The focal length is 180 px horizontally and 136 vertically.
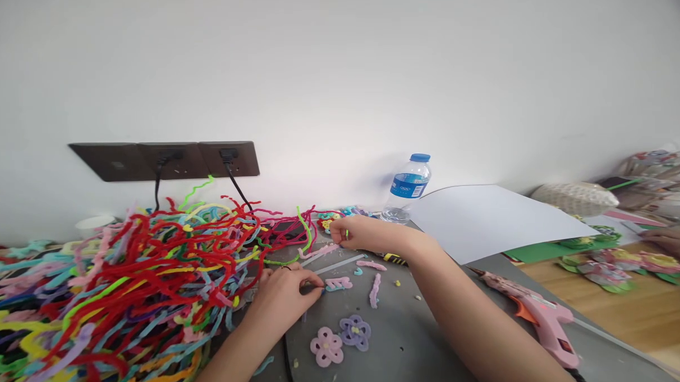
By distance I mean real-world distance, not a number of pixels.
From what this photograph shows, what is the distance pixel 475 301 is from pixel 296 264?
0.222 m

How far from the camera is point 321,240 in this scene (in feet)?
1.253

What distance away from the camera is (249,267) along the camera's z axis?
0.283 meters

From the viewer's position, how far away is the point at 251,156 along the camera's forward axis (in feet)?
0.908

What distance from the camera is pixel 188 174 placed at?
0.266 metres

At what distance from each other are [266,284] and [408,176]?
34.7cm

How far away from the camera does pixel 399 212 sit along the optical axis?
0.490 metres

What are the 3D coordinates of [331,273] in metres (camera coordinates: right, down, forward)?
(-0.017, 0.196, 0.314)

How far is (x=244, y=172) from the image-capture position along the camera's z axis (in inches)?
11.70

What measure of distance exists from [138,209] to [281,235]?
0.246 meters

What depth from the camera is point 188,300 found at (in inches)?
6.43

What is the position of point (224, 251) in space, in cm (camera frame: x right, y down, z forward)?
(-14.7, 10.4, 20.1)

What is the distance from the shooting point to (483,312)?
0.195 metres

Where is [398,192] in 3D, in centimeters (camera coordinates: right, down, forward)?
(11.7, 0.4, 39.2)

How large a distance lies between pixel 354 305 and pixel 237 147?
37.4 cm

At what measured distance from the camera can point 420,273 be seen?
0.668 ft
